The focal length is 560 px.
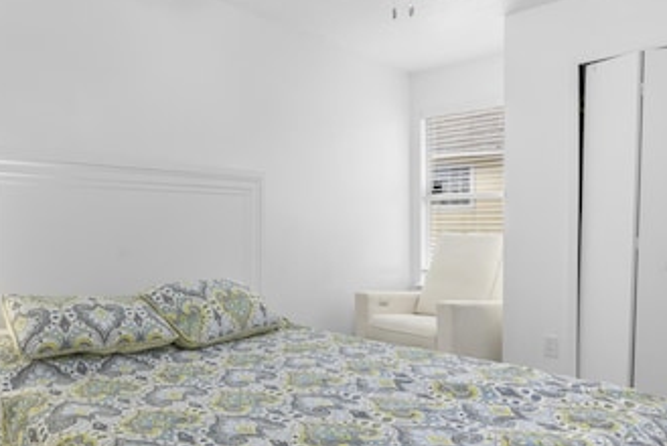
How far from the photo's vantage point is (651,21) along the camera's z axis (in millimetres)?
3247

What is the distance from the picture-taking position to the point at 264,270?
11.8 feet

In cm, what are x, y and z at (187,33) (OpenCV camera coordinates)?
(-86, -110, 318)

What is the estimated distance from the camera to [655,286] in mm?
3238

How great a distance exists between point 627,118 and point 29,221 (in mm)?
3230

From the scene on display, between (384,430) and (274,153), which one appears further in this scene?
(274,153)

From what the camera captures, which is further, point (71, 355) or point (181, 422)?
point (71, 355)

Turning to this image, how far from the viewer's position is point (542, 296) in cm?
359

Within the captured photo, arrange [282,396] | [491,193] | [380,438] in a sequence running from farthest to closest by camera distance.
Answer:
1. [491,193]
2. [282,396]
3. [380,438]

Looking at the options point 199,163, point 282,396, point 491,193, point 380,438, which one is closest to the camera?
point 380,438

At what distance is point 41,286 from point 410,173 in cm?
320

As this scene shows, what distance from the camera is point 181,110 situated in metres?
3.15

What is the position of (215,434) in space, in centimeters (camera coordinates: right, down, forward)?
(-30, 54, 139)

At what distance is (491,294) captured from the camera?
13.3 feet

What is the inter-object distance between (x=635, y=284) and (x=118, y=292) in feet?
9.30

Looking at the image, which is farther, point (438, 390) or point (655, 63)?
point (655, 63)

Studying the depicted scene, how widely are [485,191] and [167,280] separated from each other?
2679 millimetres

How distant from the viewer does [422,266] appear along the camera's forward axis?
4855mm

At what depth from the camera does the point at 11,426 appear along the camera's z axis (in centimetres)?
161

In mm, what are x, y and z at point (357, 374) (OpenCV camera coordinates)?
(78, 539, 2006)

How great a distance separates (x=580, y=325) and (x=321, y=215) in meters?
1.79

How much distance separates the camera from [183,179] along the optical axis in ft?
10.1
